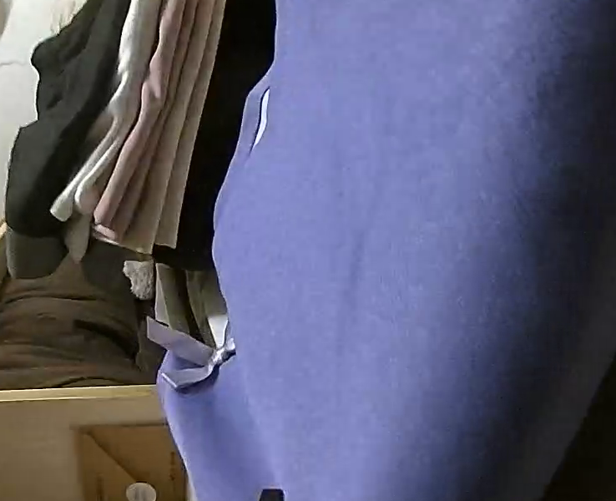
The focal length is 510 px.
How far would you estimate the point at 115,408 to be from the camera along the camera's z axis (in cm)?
33.2

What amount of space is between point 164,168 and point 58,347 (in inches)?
8.41

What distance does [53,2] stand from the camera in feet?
3.48

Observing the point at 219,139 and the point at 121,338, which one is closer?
the point at 219,139

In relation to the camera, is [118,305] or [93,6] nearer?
[93,6]

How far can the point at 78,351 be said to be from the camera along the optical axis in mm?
410

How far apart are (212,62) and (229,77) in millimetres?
22

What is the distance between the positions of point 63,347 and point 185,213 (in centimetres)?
18.4

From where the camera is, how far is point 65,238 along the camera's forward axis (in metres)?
0.34

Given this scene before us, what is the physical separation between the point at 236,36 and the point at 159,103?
76 mm

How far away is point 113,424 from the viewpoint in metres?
0.33

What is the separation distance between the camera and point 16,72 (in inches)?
42.67

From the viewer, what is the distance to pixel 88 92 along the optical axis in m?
0.30

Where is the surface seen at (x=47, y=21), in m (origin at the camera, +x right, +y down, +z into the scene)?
(-0.633, -0.607, 1.071)

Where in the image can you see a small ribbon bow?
(204,362)

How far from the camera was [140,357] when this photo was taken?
419 mm

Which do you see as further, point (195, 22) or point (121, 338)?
point (121, 338)

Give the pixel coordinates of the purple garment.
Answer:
[462,219]

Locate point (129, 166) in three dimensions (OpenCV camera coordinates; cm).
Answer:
(-10.7, -5.5, 29.8)
